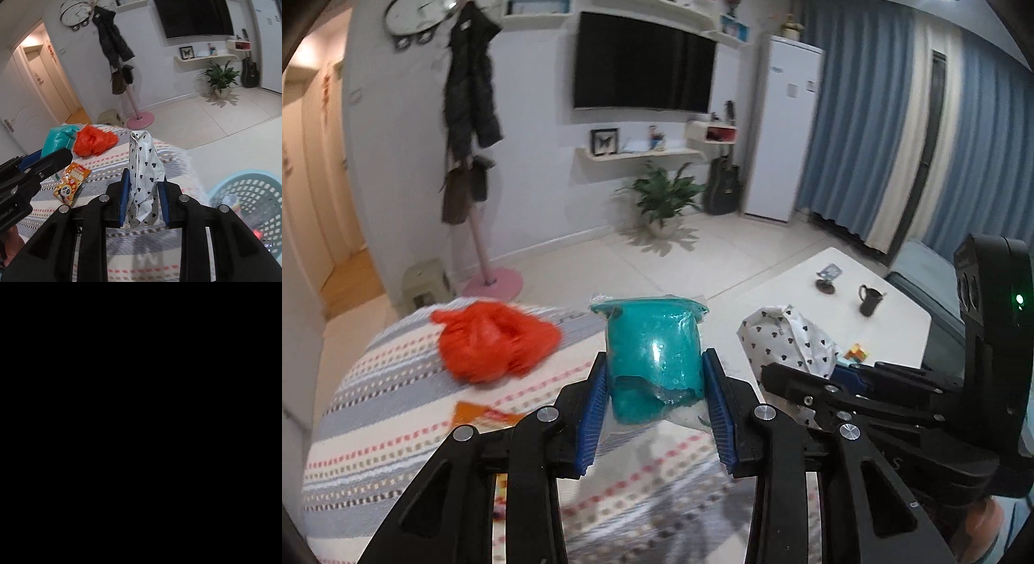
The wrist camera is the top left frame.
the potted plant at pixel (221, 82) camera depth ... 133 centimeters.
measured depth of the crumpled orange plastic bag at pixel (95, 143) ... 31 centimeters.
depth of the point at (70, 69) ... 137 centimeters.
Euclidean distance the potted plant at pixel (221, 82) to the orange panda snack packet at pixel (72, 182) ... 177 centimeters.
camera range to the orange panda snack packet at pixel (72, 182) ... 28 centimeters.
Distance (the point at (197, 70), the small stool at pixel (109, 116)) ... 134 centimeters.
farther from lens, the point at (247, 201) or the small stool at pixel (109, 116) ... The small stool at pixel (109, 116).
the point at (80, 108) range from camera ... 312 centimeters.
